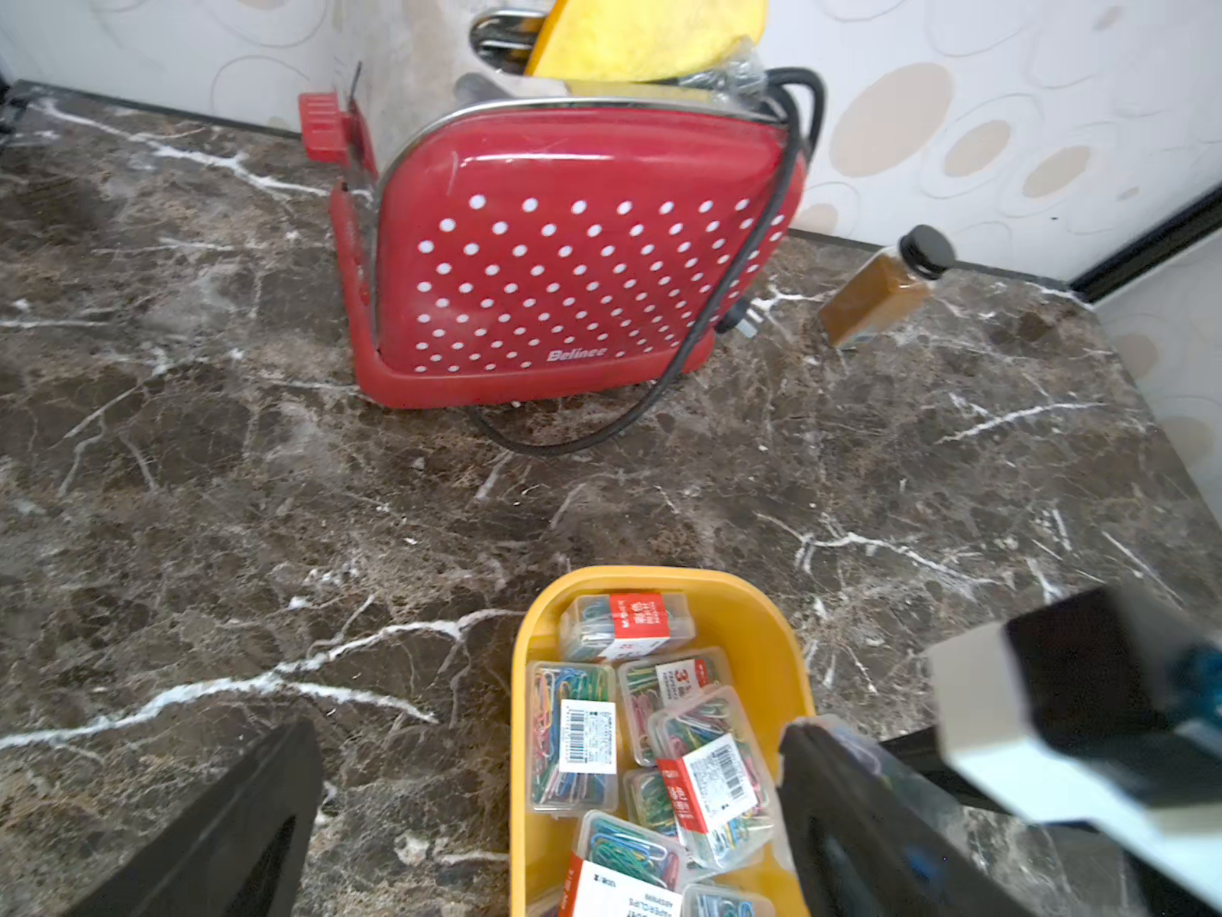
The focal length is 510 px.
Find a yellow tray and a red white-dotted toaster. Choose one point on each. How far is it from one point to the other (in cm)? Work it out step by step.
Yellow tray: at (739, 622), depth ≈ 30.7 cm
Red white-dotted toaster: at (546, 215), depth ≈ 23.4 cm
Offset across the image ≈ 22.7 cm
Depth offset = 30.7 - 23.4 = 7.3 cm
Distance = √(offset across the image² + depth offset²) = √(22.7² + 7.3²) = 23.8 cm
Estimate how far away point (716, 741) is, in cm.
26.8
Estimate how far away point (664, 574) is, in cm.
28.3
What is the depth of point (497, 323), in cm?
29.3
